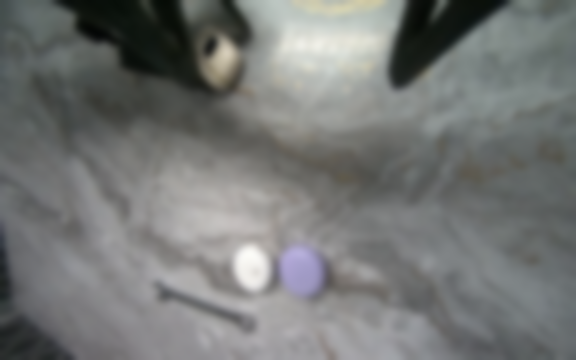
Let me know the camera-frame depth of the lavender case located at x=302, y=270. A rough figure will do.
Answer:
20cm.
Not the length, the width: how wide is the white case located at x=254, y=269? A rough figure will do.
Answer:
5cm.
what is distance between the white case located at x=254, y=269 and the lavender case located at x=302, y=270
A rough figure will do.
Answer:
5cm.
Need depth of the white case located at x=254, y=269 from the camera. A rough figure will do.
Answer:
22cm.
